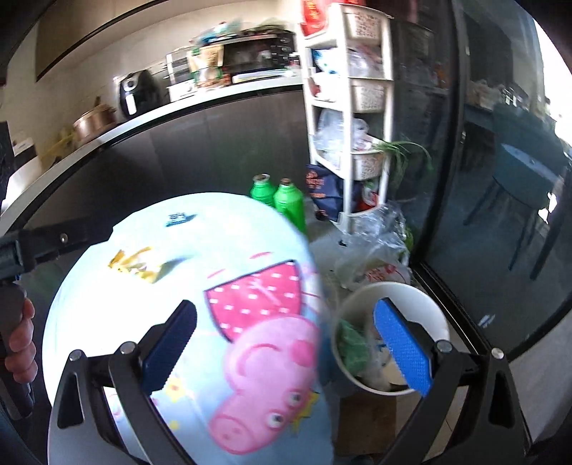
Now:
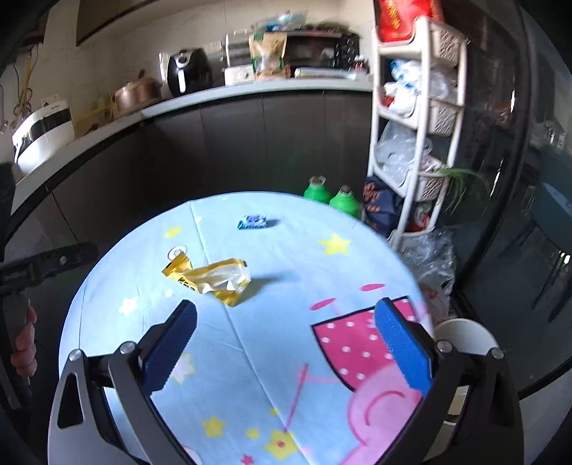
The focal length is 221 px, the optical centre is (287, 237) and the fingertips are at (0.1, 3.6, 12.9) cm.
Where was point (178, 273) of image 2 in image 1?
[117, 264]
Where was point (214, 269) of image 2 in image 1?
[138, 257]
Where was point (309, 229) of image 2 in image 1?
[219, 217]
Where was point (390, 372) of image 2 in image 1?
[265, 326]
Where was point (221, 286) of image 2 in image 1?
[144, 269]
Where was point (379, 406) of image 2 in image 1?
[253, 357]
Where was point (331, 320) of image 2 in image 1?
[220, 285]
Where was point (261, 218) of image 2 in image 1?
[180, 214]
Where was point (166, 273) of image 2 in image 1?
[110, 266]
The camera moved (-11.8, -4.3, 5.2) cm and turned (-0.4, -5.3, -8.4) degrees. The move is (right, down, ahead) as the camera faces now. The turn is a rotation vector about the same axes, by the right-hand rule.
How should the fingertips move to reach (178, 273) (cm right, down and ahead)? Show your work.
Same point in image 1: (117, 264)
Lens distortion: too large to triangulate
Depth by eye ≈ 25.5 cm
Right of the camera ≈ -13.9 cm
Down from the camera ≈ 4.5 cm
Offset = (right, down, depth) - fingertips = (-13.9, 4.5, 25.5) - (0.1, 3.6, 12.9) = (-14.0, 0.9, 12.6) cm
Would the fingertips close on that exact spot? no
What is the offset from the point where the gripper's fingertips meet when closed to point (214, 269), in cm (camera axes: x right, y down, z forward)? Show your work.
Same point in image 1: (138, 257)
Lens distortion: too large to triangulate
Depth by eye ≈ 25.0 cm
Right of the camera ≈ -8.6 cm
Down from the camera ≈ 3.7 cm
Offset = (right, down, depth) - fingertips = (-8.6, 3.7, 25.0) - (0.1, 3.6, 12.9) = (-8.7, 0.1, 12.1) cm
Would the fingertips close on that exact spot? no
